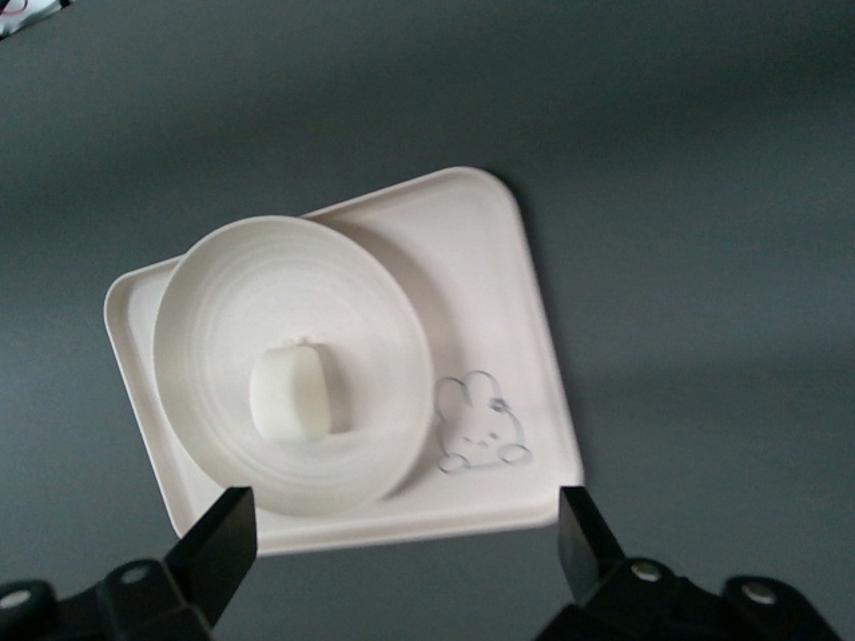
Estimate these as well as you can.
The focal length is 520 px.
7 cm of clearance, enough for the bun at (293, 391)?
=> Yes.
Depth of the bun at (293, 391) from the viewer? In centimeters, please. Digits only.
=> 32.9
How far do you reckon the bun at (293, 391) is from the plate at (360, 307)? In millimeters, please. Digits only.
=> 68
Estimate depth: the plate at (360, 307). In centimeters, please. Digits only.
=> 33.3
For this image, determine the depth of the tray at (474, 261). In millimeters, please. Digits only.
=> 311
